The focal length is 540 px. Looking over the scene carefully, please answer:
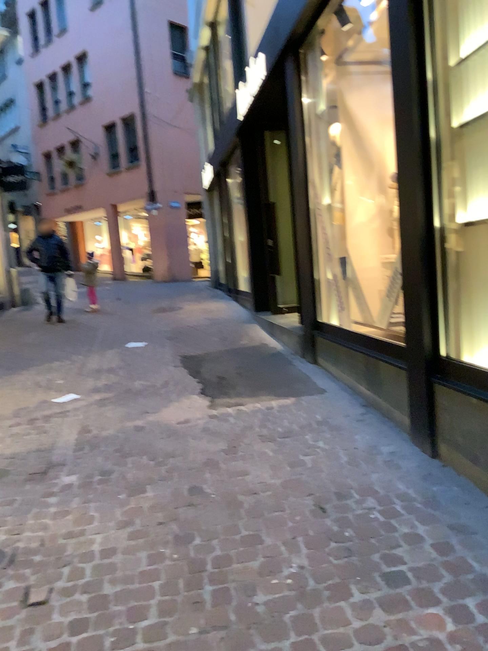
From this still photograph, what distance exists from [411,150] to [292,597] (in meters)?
2.16

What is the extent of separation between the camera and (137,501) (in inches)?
108

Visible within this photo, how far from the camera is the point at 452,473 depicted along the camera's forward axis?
2.75 metres

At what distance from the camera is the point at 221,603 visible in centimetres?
191

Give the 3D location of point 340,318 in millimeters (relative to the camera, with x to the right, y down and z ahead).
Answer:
(837, -4, 4602)

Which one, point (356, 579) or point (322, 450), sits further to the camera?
point (322, 450)

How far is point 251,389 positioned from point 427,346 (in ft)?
6.32

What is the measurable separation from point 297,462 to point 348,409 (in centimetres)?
99

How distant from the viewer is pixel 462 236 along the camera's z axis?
9.06ft

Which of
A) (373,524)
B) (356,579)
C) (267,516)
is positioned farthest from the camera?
(267,516)

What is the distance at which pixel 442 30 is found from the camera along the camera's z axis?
2.80 meters

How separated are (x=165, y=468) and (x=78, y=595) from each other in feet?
3.68

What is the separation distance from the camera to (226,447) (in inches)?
131

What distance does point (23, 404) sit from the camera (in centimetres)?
477

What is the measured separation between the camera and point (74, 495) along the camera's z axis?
287cm

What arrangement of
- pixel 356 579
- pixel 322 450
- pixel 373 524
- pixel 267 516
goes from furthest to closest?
pixel 322 450 > pixel 267 516 > pixel 373 524 > pixel 356 579

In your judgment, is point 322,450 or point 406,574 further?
point 322,450

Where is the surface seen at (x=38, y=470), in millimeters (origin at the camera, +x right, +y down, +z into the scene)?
(-1240, 920, 3252)

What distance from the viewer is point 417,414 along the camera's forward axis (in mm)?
2885

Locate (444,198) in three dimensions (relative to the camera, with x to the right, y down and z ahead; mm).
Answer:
(1062, -631, 2824)

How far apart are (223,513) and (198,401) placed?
1.81 m

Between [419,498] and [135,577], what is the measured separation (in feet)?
4.33

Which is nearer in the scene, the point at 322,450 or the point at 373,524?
the point at 373,524
